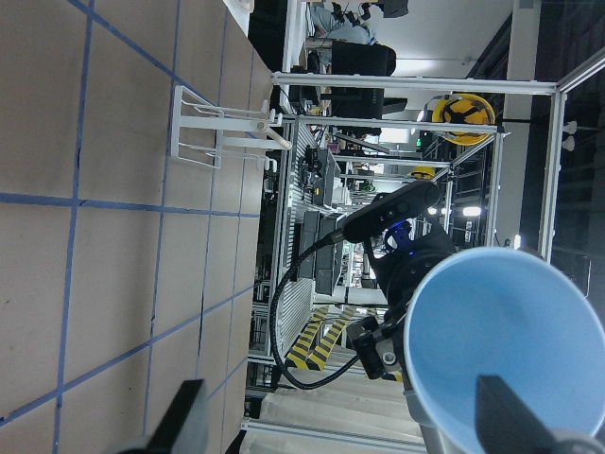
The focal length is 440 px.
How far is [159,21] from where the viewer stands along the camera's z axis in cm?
72.0

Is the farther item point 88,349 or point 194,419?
point 88,349

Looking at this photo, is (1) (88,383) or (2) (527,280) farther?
(1) (88,383)

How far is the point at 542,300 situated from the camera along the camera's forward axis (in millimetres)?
234

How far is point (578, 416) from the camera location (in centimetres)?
20.7

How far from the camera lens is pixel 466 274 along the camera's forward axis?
0.25 metres

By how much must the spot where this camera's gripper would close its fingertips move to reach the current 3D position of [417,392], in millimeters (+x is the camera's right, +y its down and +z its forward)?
(41, 20, 49)

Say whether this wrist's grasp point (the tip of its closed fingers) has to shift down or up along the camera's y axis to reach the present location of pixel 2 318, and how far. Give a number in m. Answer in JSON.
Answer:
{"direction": "down", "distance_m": 0.037}

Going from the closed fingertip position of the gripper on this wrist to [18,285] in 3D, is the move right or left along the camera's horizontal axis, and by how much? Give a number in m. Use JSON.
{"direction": "left", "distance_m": 0.325}

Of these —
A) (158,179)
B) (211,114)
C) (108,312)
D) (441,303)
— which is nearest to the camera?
(441,303)

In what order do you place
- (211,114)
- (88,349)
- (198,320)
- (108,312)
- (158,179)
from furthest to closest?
(198,320) > (211,114) > (158,179) > (108,312) > (88,349)

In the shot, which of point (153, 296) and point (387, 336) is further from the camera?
point (153, 296)

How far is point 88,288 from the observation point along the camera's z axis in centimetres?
60.0

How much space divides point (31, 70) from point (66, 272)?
24.1 cm

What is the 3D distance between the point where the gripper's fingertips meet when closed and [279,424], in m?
1.54

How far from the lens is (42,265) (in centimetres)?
50.9

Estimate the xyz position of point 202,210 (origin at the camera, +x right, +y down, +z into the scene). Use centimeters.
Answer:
(-23.0, -4.1, 98.4)

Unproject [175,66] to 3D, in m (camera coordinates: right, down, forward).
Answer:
(-0.235, -0.293, 0.793)

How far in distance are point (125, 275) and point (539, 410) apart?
617 millimetres

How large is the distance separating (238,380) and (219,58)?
966mm

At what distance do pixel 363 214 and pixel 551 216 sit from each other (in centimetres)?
123.4

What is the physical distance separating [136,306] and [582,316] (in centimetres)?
66.9

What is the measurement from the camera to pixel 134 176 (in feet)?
2.26

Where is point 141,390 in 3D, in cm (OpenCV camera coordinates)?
(-28.9, 28.4, 77.2)

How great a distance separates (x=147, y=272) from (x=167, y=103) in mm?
300

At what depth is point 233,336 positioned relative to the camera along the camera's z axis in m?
1.30

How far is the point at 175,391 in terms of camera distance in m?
0.92
